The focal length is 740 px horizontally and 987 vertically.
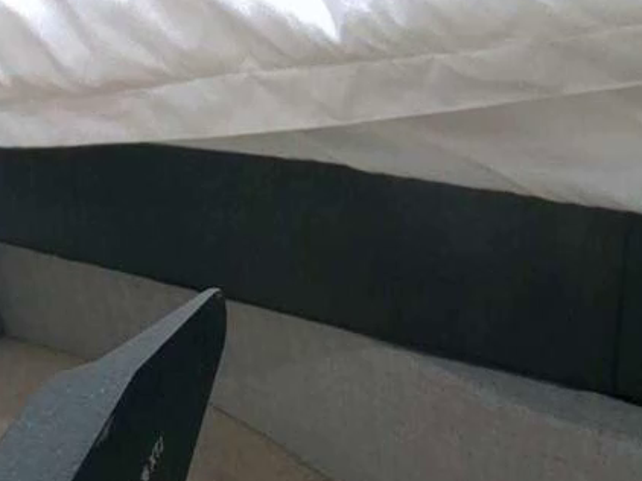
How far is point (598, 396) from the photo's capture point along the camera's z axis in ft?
2.06

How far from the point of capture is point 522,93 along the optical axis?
534 mm

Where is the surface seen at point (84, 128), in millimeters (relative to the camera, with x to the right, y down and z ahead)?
(-220, -78, 768)

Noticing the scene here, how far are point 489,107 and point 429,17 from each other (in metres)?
0.08

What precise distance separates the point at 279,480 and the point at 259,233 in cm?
23.9

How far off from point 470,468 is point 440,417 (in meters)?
0.05

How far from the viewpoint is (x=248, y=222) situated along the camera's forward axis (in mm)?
751

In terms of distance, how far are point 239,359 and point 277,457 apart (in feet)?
0.32

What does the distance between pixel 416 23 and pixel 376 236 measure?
0.613 feet

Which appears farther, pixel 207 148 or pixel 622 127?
pixel 207 148

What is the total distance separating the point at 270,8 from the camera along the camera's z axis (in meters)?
0.61

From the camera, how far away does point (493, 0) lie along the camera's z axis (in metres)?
0.51

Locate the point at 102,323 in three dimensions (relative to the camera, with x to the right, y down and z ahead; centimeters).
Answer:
(-28.7, 8.6, 106.8)

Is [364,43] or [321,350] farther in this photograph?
[321,350]

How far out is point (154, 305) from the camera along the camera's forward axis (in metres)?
0.99

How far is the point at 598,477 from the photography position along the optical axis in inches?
24.07

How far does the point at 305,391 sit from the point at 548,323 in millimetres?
303

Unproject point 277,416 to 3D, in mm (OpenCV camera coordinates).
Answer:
(-48, 154, 882)

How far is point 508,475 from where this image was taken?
0.67 m

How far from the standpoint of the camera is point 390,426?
0.75 metres

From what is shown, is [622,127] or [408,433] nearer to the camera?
[622,127]
